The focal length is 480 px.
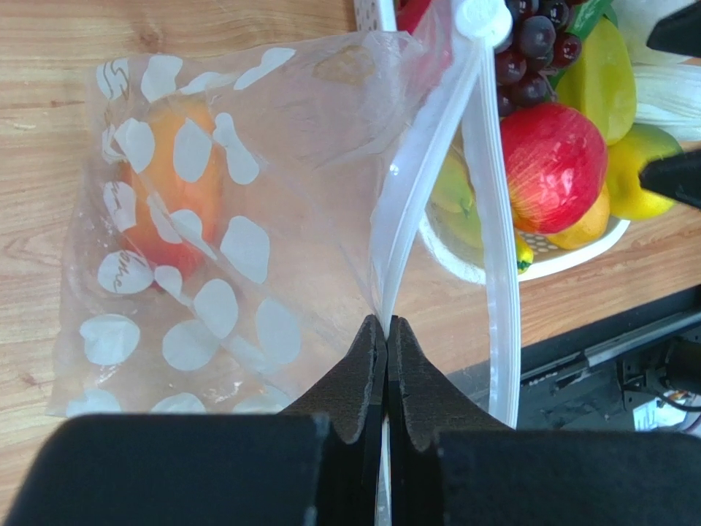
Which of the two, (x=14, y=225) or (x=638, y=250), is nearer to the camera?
(x=14, y=225)

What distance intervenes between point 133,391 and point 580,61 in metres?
0.361

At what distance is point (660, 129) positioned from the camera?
1.146 feet

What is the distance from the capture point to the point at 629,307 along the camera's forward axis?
0.534m

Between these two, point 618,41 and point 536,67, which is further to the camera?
point 618,41

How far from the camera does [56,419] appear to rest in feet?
1.020

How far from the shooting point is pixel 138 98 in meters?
0.285

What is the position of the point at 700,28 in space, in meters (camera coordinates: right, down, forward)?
(0.154, -0.103, 0.195)

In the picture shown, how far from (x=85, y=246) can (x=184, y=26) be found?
15.7 centimetres

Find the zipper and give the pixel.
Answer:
(415,209)

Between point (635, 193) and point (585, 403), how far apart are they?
28.0 cm

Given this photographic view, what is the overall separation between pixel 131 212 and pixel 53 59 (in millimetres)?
104

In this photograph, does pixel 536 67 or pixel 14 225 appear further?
pixel 14 225

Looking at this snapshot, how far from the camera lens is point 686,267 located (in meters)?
0.577

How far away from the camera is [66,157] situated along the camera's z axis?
0.303m

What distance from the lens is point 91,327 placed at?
0.302 m

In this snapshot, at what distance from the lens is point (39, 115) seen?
0.295 m

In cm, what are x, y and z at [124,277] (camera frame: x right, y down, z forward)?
(-13.6, 0.9, 29.7)
